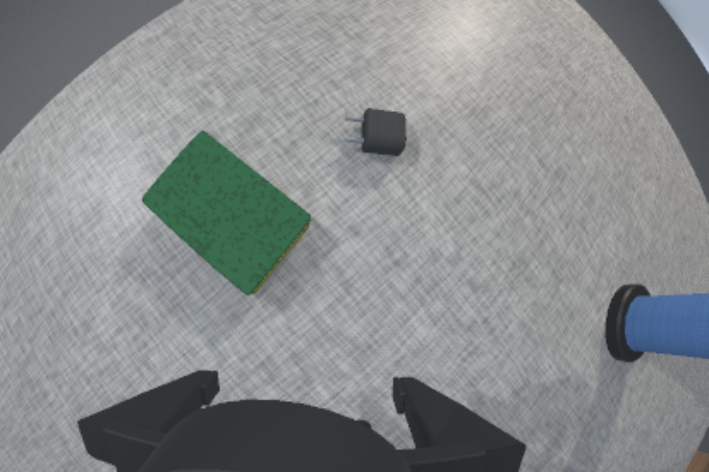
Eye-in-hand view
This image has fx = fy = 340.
Q1. Sideways distance, fingertips to the sponge?
A. 6.0 centimetres right B. 6.0 centimetres left
A1. B

Q2. Please estimate the fingertips' distance from the charger.
A. 30.8 centimetres B. 7.4 centimetres C. 19.1 centimetres D. 11.9 centimetres
A2. C

Q3. Which one, up or down in the camera frame, makes the tool point straight at the sponge?
A. down B. up
A3. B

Q4. Are my fingertips within 27 centimetres of point (387, 417)?
A. Yes B. No
A4. A

